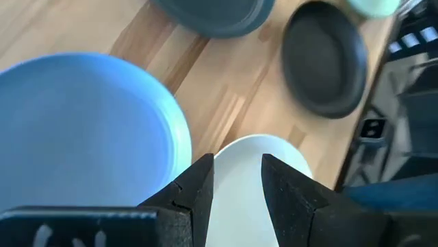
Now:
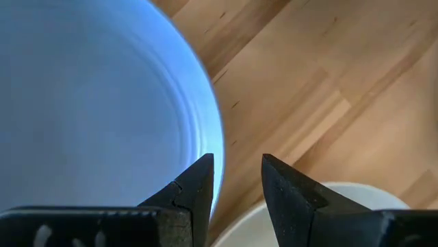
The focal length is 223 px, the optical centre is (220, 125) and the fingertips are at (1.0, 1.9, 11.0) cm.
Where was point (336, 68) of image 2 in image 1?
[231, 82]
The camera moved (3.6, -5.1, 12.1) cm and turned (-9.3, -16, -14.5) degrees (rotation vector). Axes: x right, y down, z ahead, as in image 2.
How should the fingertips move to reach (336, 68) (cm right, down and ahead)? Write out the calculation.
Same point in image 1: (231, 82)
Lens distortion: small, but the point shifts too little to triangulate reliably
Depth by eye ≈ 15.7 cm
Right of the camera ≈ 8.3 cm
Down from the camera ≈ -4.1 cm
Offset = (right, down, depth) - fingertips = (8.3, -4.1, 15.7) - (1.0, 1.9, 11.0) = (7.3, -6.0, 4.7) cm
Between the fingers? no
